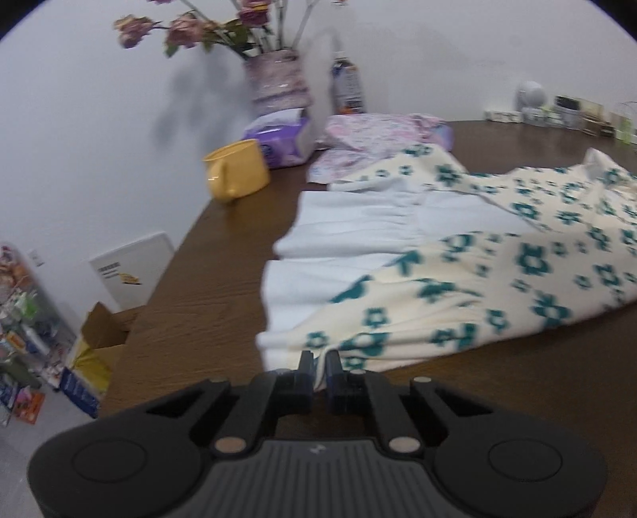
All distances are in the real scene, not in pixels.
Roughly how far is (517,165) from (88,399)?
161.8 cm

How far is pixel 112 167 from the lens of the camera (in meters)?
0.713

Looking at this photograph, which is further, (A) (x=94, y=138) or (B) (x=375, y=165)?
(A) (x=94, y=138)

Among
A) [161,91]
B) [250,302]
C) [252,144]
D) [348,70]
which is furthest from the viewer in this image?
[161,91]

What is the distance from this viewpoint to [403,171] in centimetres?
33.5

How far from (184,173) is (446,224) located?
76.1cm

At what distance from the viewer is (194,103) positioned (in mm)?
626

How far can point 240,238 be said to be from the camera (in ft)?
1.114

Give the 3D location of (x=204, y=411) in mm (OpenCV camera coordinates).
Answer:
(-31, 34, 72)

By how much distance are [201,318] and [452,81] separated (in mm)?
804

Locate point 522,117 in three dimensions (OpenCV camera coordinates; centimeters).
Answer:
(57.7, -48.0, 57.9)

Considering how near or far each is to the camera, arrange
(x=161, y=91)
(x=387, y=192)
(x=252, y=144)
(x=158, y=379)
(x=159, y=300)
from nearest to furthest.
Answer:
(x=158, y=379), (x=159, y=300), (x=387, y=192), (x=252, y=144), (x=161, y=91)

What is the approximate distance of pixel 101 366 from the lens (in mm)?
976

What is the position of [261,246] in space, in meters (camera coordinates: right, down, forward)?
(-0.061, -0.044, 0.312)

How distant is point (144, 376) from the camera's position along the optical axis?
0.664 feet

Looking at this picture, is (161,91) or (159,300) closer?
(159,300)

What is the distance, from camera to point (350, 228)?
0.257 metres

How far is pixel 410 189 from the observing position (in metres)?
0.314

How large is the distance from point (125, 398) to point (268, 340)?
0.458 feet

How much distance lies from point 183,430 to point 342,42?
0.796m

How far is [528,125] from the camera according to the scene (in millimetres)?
561

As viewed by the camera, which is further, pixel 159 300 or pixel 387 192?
pixel 387 192

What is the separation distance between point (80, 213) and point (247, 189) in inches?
33.23
